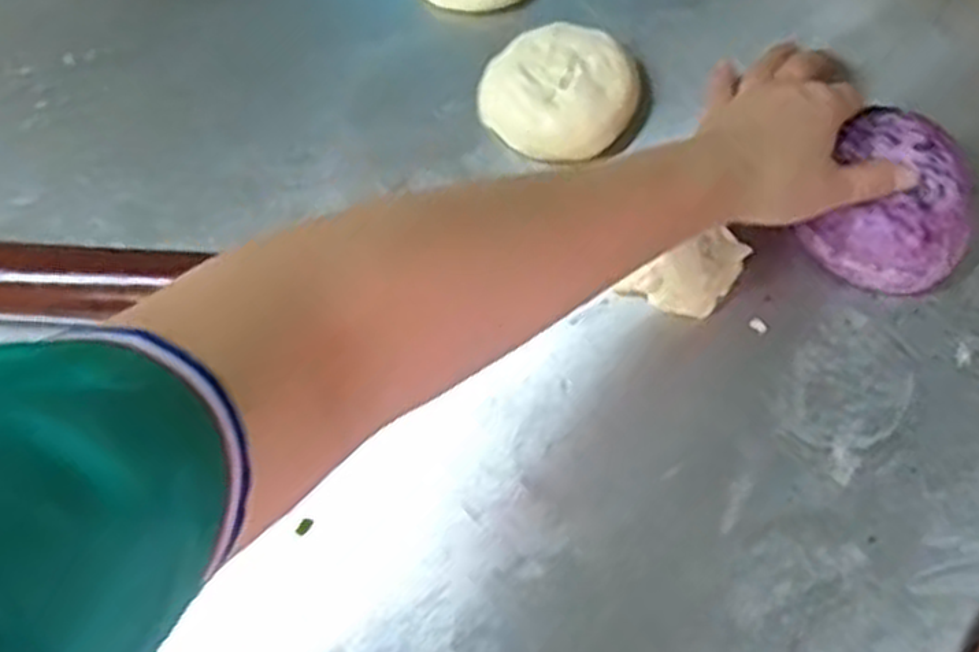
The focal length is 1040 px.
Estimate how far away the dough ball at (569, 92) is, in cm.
59.8
